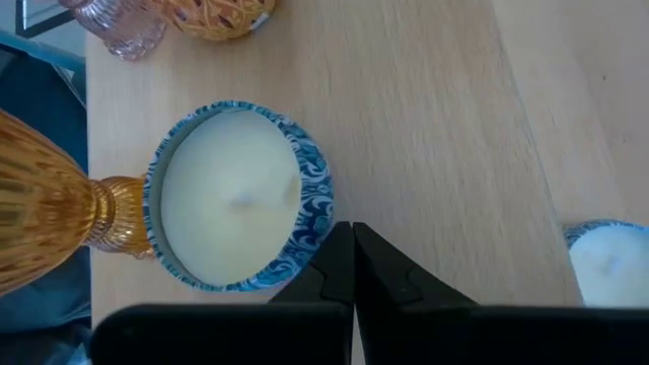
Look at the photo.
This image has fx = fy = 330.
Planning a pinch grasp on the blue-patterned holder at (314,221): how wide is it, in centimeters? To grasp the blue-patterned holder at (314,221), the gripper must open about 6.3 centimeters.
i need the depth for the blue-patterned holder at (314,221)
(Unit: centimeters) The estimated depth of the blue-patterned holder at (314,221) from the camera is 9.6 centimeters.
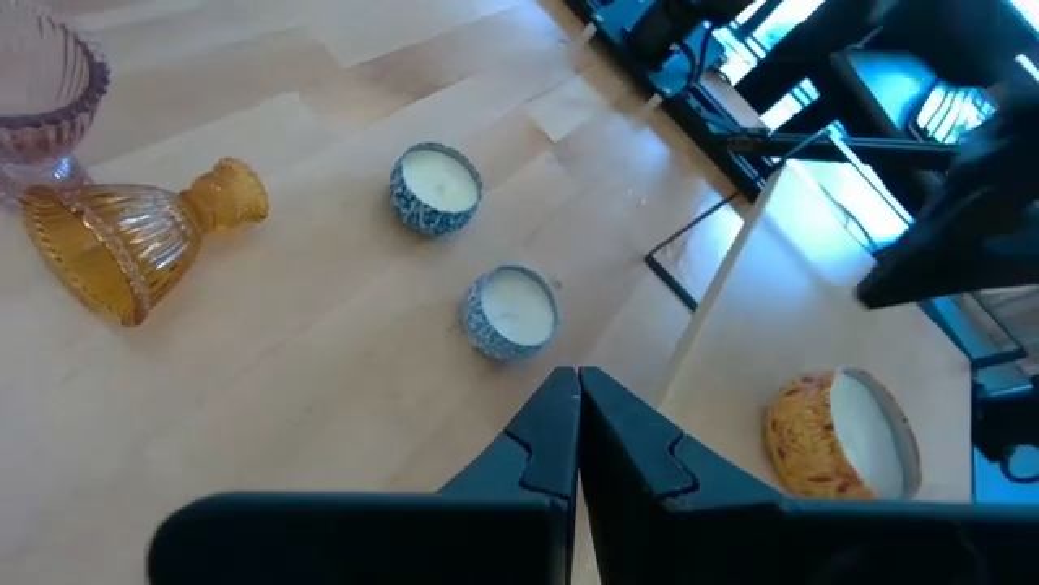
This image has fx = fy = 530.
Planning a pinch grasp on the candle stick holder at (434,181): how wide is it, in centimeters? To grasp the candle stick holder at (434,181), the gripper must open about 6.1 centimeters.
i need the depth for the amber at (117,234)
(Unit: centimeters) The estimated depth of the amber at (117,234) from the camera is 22.2 centimeters.
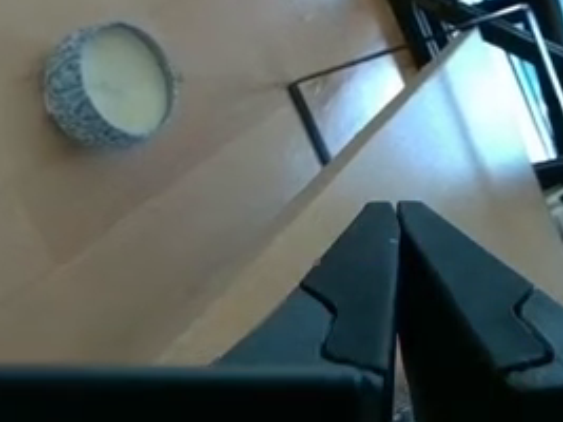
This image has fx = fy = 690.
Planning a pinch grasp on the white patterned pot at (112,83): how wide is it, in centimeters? To grasp the white patterned pot at (112,83), the gripper must open about 6.5 centimeters.
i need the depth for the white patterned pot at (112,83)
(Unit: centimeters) The estimated depth of the white patterned pot at (112,83) from the camera is 32.9 centimeters.
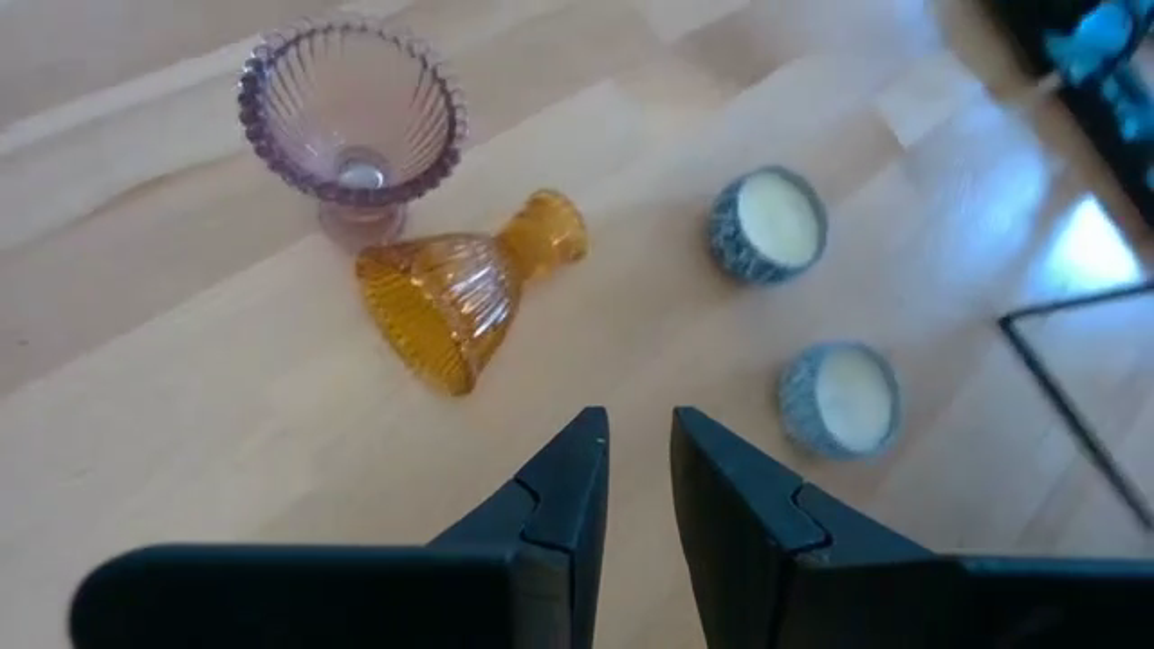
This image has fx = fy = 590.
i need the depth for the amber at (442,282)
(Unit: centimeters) The estimated depth of the amber at (442,282) from the camera is 21.6 centimeters.
